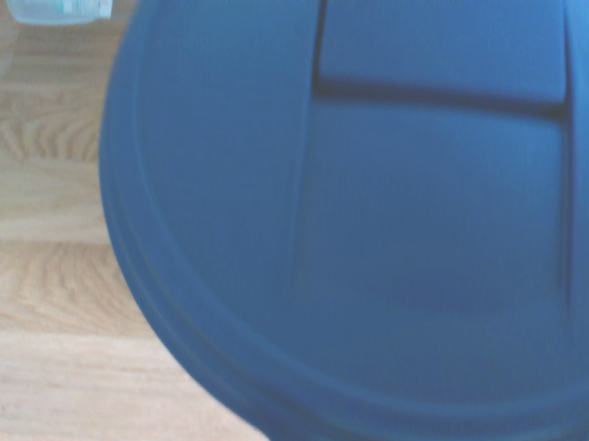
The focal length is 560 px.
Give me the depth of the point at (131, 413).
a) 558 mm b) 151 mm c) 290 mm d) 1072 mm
c) 290 mm
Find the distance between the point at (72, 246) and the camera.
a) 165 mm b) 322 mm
b) 322 mm
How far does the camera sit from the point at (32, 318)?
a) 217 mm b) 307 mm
b) 307 mm
